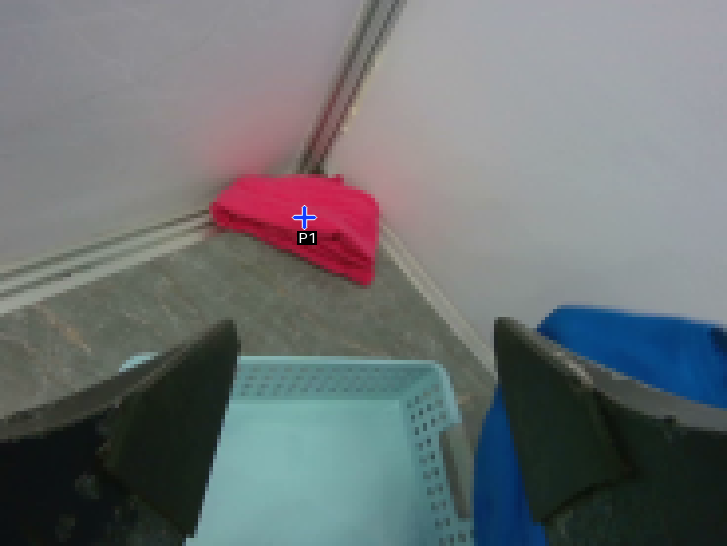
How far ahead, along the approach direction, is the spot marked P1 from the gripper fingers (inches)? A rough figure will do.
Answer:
Looks like 12 inches.
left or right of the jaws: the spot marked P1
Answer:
Easy: left.
